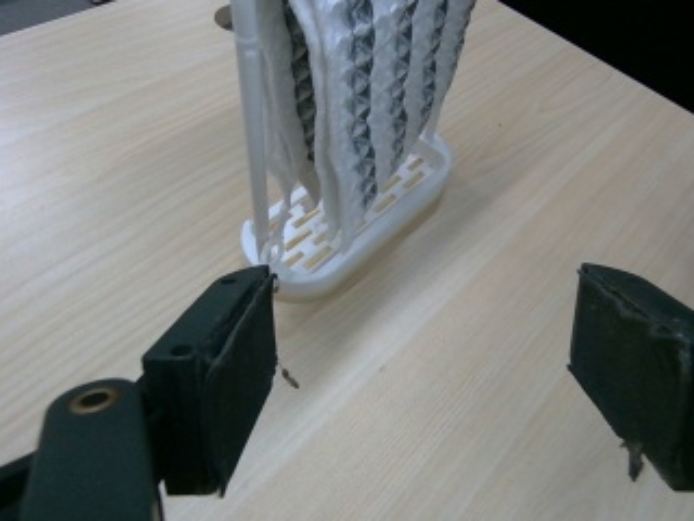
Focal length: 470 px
Operator: How far is the spot at pixel (72,194) from where the picture was taken (cm)? Reply in plain English.
Robot: In this image, the depth of the spot at pixel (72,194) is roughly 31.9 centimetres.
Operator: I need to know if the spot at pixel (304,261) is closer than 10 centimetres to the camera. Yes or no?
Robot: no
Operator: Distance of the spot at pixel (614,439) relative to the spot at pixel (606,229) (cm)? Reply in plain English.
Robot: The direct distance between the spot at pixel (606,229) and the spot at pixel (614,439) works out to 15.7 centimetres.
